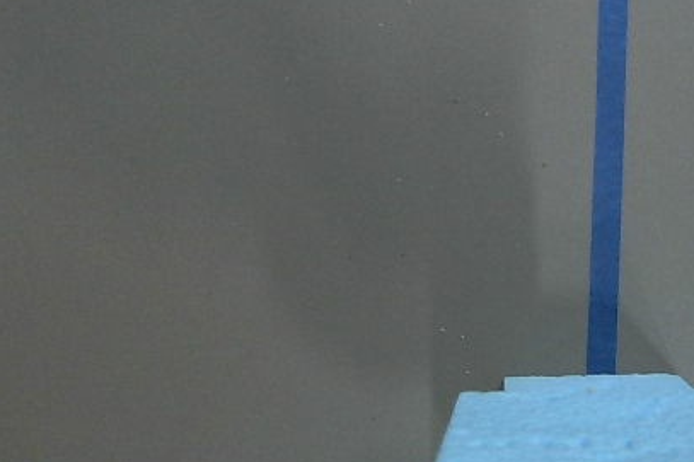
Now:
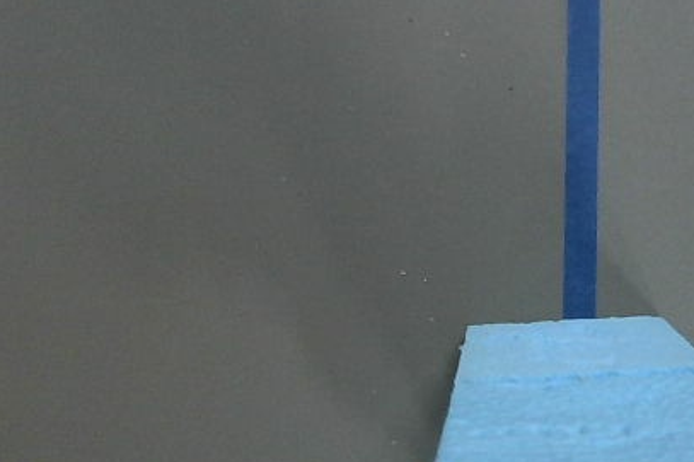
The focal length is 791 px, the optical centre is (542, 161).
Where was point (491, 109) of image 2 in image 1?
[526, 183]
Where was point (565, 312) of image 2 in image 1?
[588, 367]
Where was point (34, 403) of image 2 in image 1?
[101, 443]
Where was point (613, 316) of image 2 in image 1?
[632, 372]
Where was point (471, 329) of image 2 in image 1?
[504, 381]
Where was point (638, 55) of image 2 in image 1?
[659, 137]
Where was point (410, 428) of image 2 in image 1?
out of view
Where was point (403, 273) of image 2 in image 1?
[442, 330]
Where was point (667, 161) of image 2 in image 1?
[683, 232]
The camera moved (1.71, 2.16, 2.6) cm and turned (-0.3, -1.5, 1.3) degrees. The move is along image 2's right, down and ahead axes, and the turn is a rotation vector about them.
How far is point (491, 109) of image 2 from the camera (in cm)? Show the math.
In image 1: (526, 183)
Lens distortion: small
With the camera's turn undone = (526, 183) rotated by (0.3, 1.5, -1.3) degrees = (547, 179)
Parallax in y = 179 − 109 = 70 px
Pixels from centre = 179 − 161 = 18 px
Depth = (focal length × move down − pixels from centre × move ahead) ÷ parallax = (791 × 2.16 − 18 × 2.6) ÷ 70 = (1708.56 − 46.8) ÷ 70 = 1661.76 ÷ 70 = 23.7 cm
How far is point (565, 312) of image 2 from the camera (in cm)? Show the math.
In image 1: (588, 367)
Lens distortion: small
With the camera's turn undone = (588, 367) rotated by (0.3, 1.5, -1.3) degrees = (613, 362)
Parallax in y = 362 − 312 = 50 px
Pixels from centre = 362 − 161 = 201 px
Depth = (focal length × move down − pixels from centre × move ahead) ÷ parallax = (791 × 2.16 − 201 × 2.6) ÷ 50 = (1708.56 − 522.6) ÷ 50 = 1185.96 ÷ 50 = 23.7 cm
